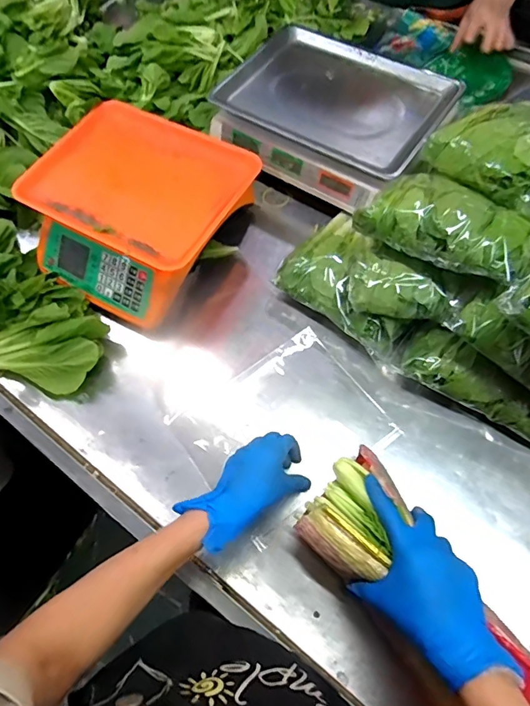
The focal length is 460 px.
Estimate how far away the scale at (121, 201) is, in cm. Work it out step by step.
Opposite edges: (216, 138), (90, 302)
Real span ≈ 31.6 cm
Span in pixels = √((216 − 90)² + (302 − 138)²) = 207 px
Distance = focal length × real span ÷ span in pixels = 460 × 31.6 ÷ 207 = 70.2 cm
